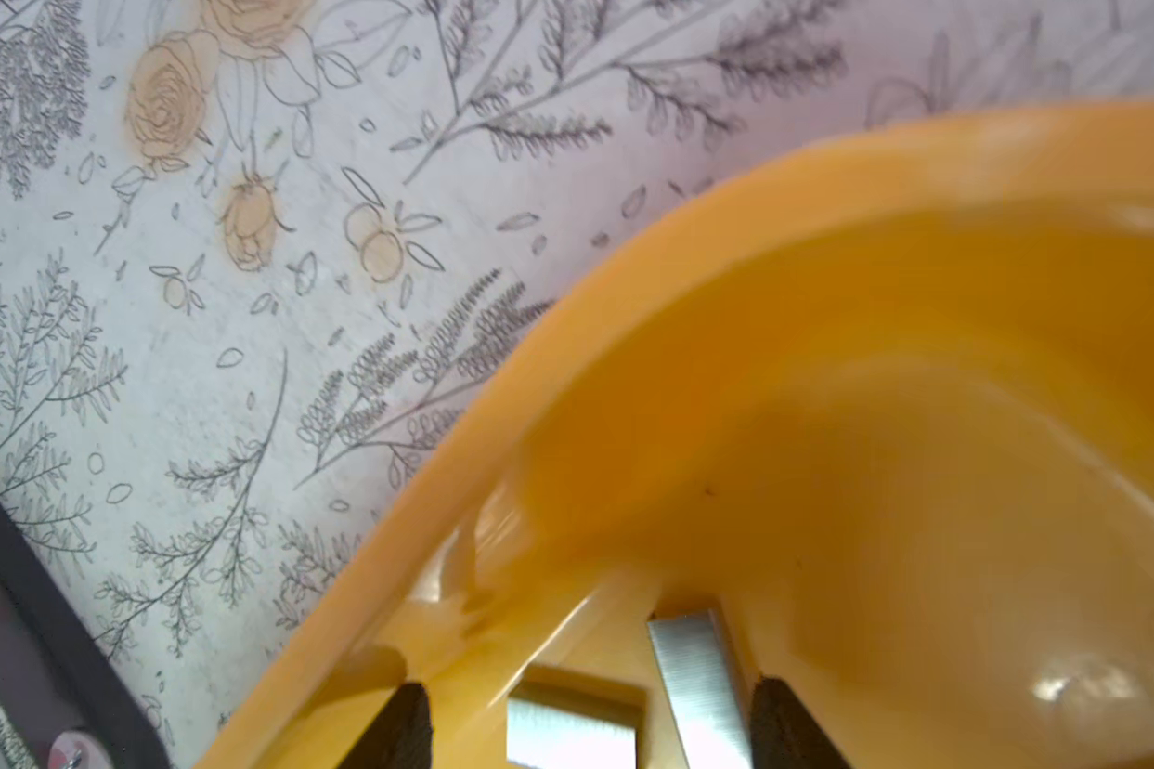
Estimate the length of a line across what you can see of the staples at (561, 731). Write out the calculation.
Actual size ≈ 2.6 cm
Edges: (507, 715), (639, 754)
Size in the image = √((639 - 507)² + (754 - 715)²) = 138 px
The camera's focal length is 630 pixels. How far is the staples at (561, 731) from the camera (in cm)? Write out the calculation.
Distance from the camera = focal length × actual size / size in the image = 630 × 2.6 / 138 = 11.9 cm
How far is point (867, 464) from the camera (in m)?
0.100
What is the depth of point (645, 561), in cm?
11.3
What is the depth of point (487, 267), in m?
0.126
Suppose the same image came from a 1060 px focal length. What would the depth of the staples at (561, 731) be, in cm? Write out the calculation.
Distance from the camera = focal length × actual size / size in the image = 1060 × 2.6 / 138 = 20.0 cm
